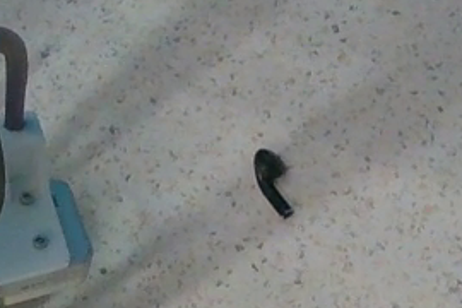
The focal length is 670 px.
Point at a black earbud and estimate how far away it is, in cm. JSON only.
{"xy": [269, 166], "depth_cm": 30.1}
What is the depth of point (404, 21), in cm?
30.7
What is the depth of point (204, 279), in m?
0.309
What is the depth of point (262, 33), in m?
0.334
